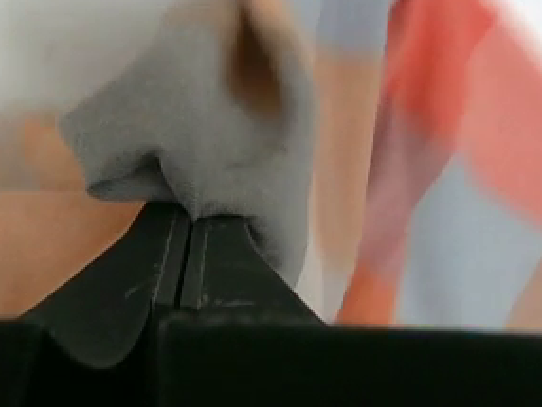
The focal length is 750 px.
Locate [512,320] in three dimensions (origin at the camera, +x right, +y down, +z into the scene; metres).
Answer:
(0.146, 0.070, 0.474)

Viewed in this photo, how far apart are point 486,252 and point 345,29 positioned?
165 mm

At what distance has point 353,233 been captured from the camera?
1.331 feet

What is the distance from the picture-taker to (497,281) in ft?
1.529

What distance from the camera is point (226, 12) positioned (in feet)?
1.243

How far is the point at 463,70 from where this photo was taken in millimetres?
440

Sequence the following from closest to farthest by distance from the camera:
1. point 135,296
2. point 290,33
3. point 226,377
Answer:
point 226,377, point 135,296, point 290,33

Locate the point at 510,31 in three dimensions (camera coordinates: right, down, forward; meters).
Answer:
(0.146, -0.106, 0.455)

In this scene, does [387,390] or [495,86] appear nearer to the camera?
[387,390]

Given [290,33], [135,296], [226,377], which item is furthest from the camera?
[290,33]

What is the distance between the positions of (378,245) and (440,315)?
0.061 meters

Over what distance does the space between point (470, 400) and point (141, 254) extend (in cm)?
7.3

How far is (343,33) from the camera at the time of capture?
394 mm

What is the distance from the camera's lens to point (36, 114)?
14.54 inches

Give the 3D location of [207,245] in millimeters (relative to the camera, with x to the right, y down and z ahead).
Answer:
(-9, 6, 107)

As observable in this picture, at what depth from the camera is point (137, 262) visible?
0.327ft

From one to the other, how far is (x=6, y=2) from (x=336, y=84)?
0.569ft

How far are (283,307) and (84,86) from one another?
0.312m

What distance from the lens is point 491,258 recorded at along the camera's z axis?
463 millimetres

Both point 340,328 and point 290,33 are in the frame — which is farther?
point 290,33

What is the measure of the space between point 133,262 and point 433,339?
2.73 inches

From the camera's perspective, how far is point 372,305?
427mm

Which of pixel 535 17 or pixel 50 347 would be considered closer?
pixel 50 347
